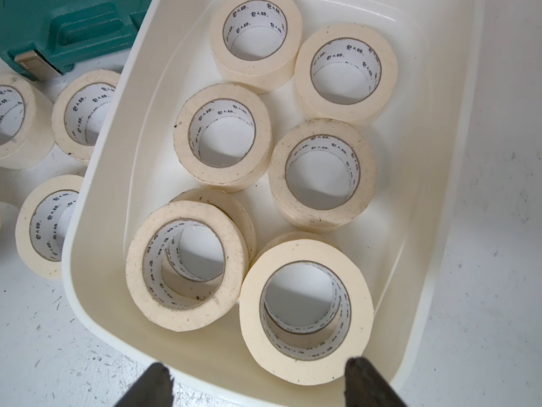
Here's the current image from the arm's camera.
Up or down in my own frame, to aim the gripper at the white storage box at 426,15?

You'd move up.

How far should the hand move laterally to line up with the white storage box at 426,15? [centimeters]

20.8 cm right or so.

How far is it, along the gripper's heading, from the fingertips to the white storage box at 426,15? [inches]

13.4 in in the pointing direction.

